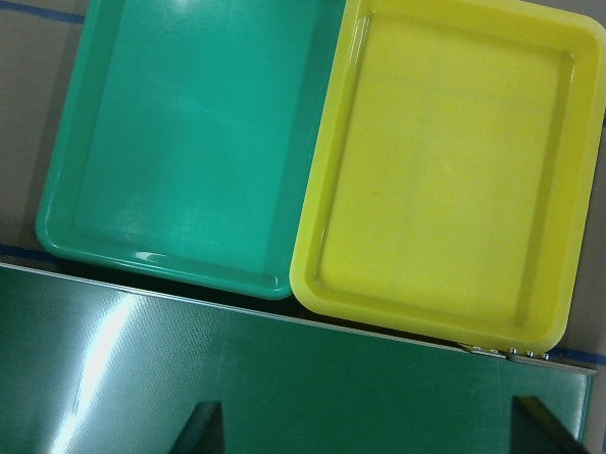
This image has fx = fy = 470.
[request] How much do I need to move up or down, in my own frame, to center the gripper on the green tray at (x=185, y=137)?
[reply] 12.3cm up
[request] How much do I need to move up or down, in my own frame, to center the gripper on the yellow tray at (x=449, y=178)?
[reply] 8.3cm up
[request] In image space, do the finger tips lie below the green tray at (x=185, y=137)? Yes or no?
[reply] Yes
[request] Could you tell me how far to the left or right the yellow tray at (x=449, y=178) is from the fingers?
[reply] 10.7cm right
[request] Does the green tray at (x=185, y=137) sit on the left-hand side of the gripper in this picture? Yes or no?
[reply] Yes
